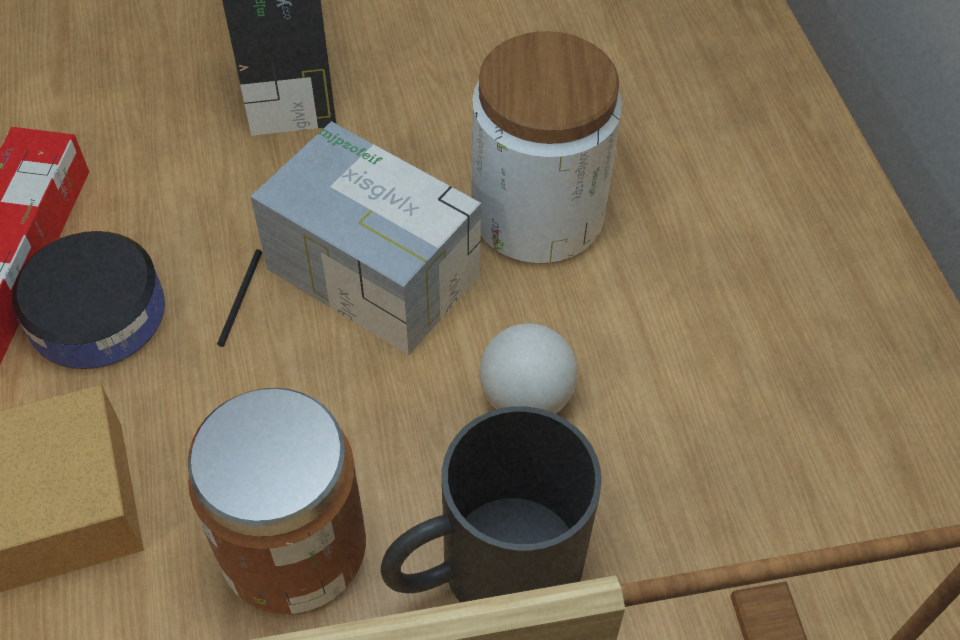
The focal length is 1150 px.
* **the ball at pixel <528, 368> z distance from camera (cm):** 63.7
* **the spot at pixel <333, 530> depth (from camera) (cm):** 55.3
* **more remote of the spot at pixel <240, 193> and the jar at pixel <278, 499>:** spot at pixel <240, 193>
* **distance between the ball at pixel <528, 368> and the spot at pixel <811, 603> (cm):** 19.8
